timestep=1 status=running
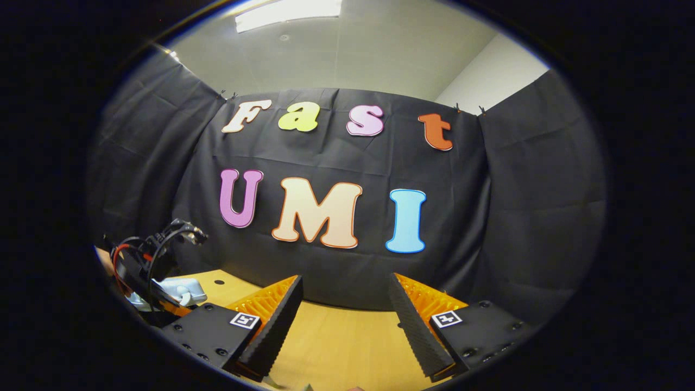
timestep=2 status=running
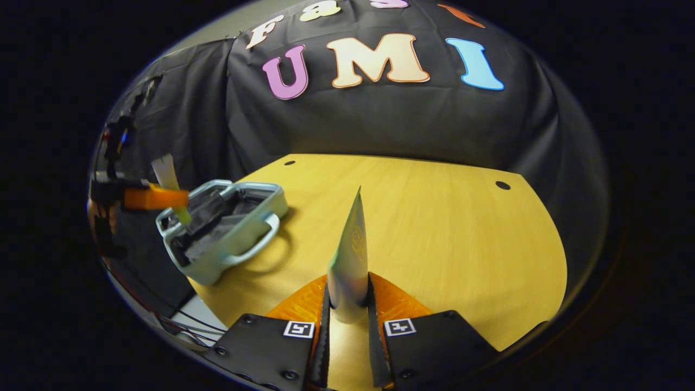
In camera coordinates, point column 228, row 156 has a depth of 0.939m.
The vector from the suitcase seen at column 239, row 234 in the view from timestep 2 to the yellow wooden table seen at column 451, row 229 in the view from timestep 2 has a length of 0.448m.
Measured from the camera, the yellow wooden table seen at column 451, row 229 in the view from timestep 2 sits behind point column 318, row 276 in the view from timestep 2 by 0.057m.
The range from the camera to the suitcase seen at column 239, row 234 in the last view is 0.292m.
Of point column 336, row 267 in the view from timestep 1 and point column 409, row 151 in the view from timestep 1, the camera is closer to point column 336, row 267 in the view from timestep 1.
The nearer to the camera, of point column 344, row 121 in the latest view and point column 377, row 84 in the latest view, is point column 377, row 84 in the latest view.
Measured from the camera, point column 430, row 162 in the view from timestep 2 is 0.641m away.
